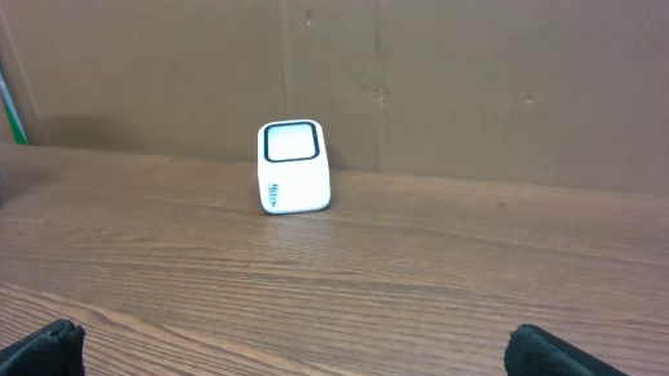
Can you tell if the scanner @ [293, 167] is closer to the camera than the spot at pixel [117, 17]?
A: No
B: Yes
B
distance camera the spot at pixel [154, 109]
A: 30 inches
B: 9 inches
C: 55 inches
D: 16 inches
A
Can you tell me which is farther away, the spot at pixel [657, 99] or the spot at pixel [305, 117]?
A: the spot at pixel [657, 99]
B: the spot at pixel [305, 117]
B
